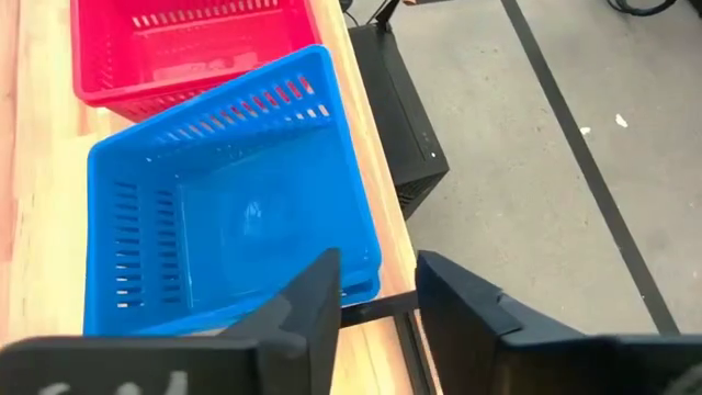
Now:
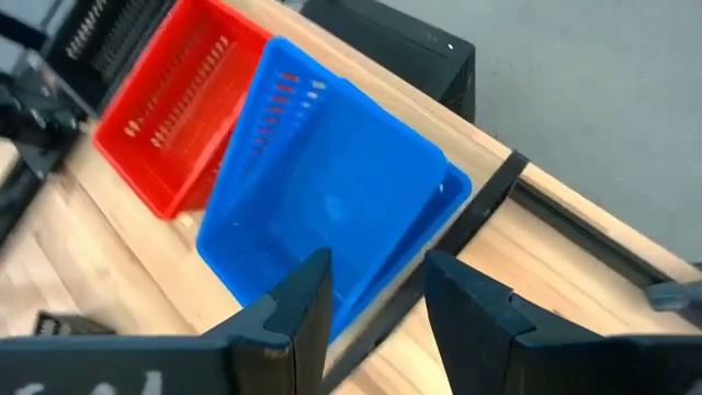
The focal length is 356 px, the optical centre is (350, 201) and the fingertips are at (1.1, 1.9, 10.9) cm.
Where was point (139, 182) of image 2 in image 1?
[85, 43]
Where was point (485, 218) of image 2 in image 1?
[363, 320]
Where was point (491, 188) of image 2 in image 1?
[389, 304]
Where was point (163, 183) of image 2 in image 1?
[110, 66]
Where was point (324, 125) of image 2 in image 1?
[302, 146]
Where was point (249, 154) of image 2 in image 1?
[217, 114]
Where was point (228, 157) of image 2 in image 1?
[197, 101]
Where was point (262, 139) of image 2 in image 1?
[239, 113]
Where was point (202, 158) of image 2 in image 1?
[169, 76]
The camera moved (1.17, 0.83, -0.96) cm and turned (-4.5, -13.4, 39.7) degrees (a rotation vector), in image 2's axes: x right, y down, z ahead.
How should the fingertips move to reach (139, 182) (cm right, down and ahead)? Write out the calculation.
Same point in image 1: (85, 43)
Lens distortion: small, but the point shifts too little to triangulate reliably
Depth ≈ 27.4 cm
Right of the camera = (x − centre x) × depth / focal length = (139 − 350) × 27.4 / 356 = -16.2 cm
Down from the camera = (y − centre y) × depth / focal length = (182 − 201) × 27.4 / 356 = -1.5 cm
From the fingertips = (right, down, depth) − fingertips = (-16.2, -1.5, 27.4) − (1.1, 1.9, 10.9) = (-17.3, -3.4, 16.5) cm
Is that point where the fingertips would close? no
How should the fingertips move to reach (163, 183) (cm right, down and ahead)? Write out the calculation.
Same point in image 1: (110, 66)
Lens distortion: small, but the point shifts too little to triangulate reliably
Depth ≈ 28.9 cm
Right of the camera = (x − centre x) × depth / focal length = (163 − 350) × 28.9 / 356 = -15.2 cm
Down from the camera = (y − centre y) × depth / focal length = (183 − 201) × 28.9 / 356 = -1.5 cm
From the fingertips = (right, down, depth) − fingertips = (-15.2, -1.5, 28.9) − (1.1, 1.9, 10.9) = (-16.3, -3.4, 18.0) cm
Is that point where the fingertips would close? no
